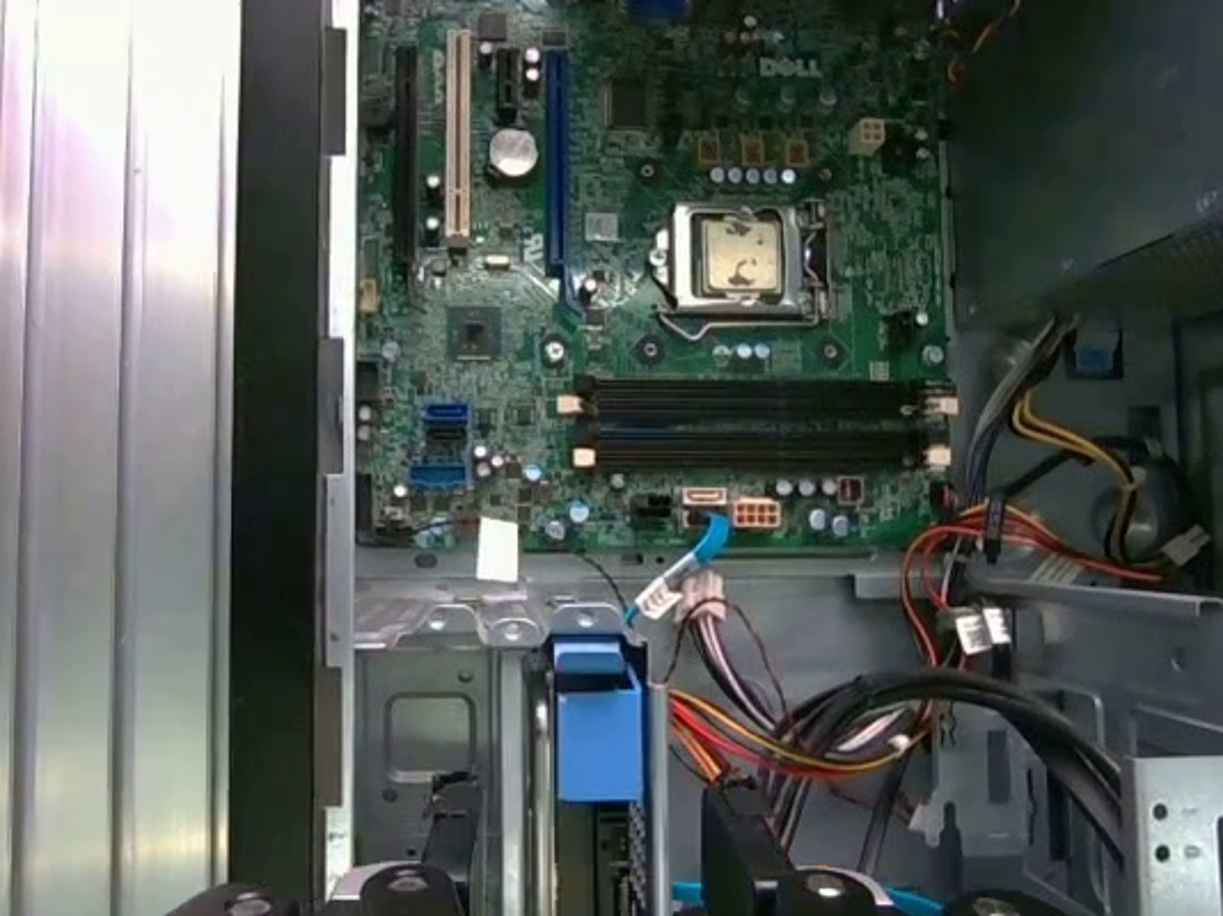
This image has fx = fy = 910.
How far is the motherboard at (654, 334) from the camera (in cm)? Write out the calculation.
True span ≈ 22.1 cm
Endpoints: (651, 547), (659, 22)
Apparent span = √((659 - 651)² + (547 - 22)²) = 525 px
Depth = focal length · true span / apparent span = 910 · 22.1 / 525 = 38.3 cm
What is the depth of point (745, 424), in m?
0.368
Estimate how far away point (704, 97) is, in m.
0.379
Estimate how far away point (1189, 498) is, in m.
0.379
